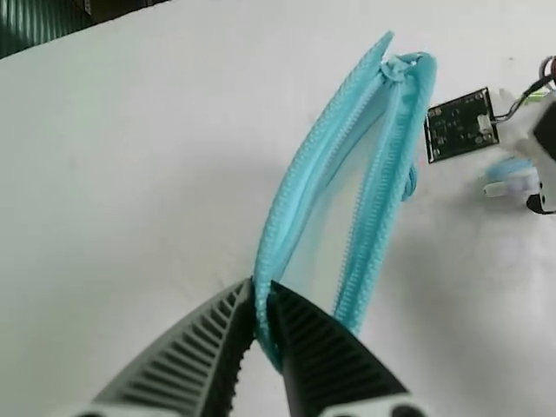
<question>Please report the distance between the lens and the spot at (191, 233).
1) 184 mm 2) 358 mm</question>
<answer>2</answer>
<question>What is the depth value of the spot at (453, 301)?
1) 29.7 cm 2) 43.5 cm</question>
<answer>1</answer>
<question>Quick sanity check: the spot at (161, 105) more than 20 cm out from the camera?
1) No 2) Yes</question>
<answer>2</answer>
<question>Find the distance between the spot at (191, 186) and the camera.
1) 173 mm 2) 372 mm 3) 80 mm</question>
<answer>2</answer>
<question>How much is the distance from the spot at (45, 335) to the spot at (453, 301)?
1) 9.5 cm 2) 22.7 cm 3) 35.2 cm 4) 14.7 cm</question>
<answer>3</answer>
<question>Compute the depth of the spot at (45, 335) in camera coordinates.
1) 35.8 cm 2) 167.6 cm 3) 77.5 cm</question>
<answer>1</answer>
